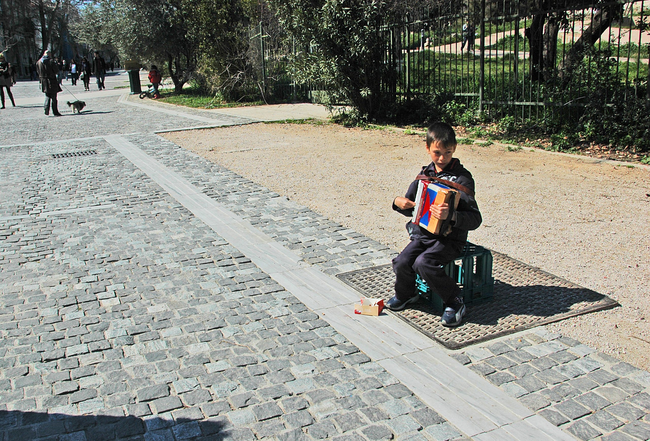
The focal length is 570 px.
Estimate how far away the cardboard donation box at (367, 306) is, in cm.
389.8
